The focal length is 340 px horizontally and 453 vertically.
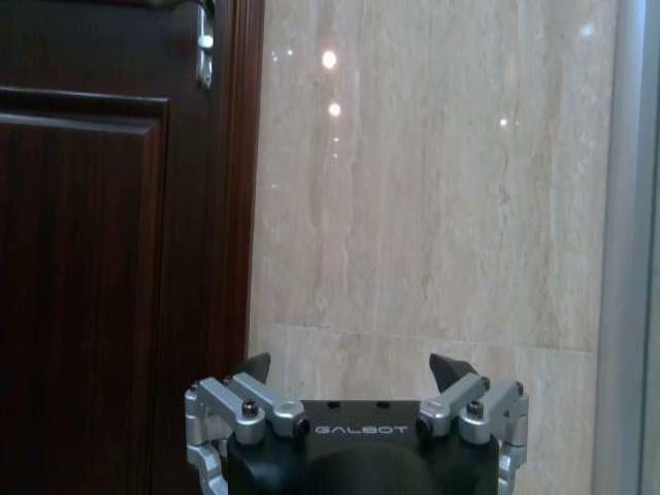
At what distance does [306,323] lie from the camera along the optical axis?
0.46 m

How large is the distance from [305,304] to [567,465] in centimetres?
37.9

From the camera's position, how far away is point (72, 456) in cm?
54.5

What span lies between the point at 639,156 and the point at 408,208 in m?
0.28

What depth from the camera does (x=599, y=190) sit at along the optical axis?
44.7cm

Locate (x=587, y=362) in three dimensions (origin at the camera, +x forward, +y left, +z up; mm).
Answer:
(438, -331, -107)

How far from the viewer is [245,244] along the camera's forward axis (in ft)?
1.45

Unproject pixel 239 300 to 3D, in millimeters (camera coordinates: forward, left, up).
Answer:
(441, 126, -46)

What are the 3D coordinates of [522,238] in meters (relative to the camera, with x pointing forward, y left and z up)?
(0.448, -0.251, 0.016)

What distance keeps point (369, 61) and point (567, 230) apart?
0.32m

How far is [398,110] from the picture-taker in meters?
0.45

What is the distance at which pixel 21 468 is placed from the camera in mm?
550

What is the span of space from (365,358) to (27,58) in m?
0.65

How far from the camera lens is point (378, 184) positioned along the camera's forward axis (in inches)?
17.86

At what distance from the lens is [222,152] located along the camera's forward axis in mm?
440

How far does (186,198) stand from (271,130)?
181 millimetres

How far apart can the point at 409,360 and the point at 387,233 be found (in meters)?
0.13

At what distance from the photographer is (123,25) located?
1.769ft
